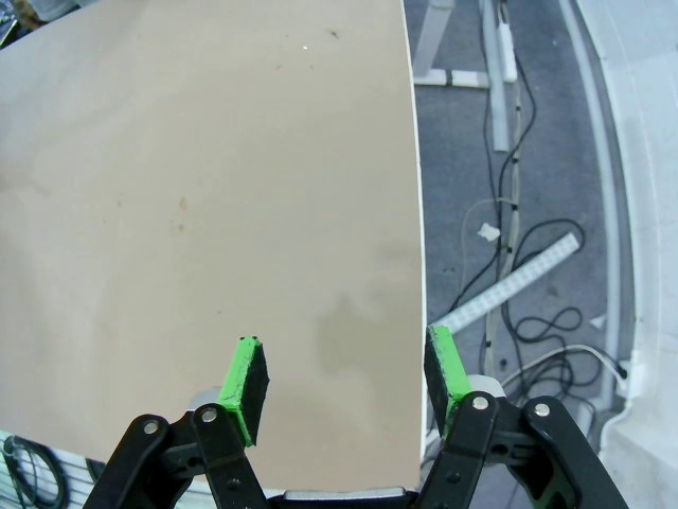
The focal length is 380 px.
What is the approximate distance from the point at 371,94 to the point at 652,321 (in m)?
1.28

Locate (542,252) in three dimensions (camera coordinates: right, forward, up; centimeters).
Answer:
(69.0, 118.0, 3.2)

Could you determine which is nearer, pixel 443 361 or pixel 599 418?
pixel 443 361

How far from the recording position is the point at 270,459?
0.34m

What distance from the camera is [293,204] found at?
0.34 m

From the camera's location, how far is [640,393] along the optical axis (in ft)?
3.31

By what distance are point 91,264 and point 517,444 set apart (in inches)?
16.17

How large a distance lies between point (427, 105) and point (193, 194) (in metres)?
1.07

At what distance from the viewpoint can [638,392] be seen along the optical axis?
3.356 ft

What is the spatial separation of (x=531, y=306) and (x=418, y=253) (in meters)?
1.03

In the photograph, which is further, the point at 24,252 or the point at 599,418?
the point at 599,418

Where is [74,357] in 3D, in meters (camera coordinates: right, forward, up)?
(-0.299, 0.351, -0.108)

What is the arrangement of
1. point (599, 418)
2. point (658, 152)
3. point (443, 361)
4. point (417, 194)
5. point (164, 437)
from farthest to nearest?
point (599, 418)
point (658, 152)
point (417, 194)
point (443, 361)
point (164, 437)

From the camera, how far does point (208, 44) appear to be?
0.35 m

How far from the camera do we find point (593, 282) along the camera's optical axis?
1.17 metres

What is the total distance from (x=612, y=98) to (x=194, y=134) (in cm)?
149.8

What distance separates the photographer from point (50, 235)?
354 mm

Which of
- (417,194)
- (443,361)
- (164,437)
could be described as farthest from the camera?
(417,194)

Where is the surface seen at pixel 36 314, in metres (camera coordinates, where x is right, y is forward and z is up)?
(-0.362, 0.354, -0.062)

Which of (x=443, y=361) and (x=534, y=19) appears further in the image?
(x=534, y=19)

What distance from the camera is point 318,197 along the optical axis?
0.34m

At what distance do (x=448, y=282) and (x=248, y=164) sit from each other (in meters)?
0.98

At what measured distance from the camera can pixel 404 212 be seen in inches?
13.33
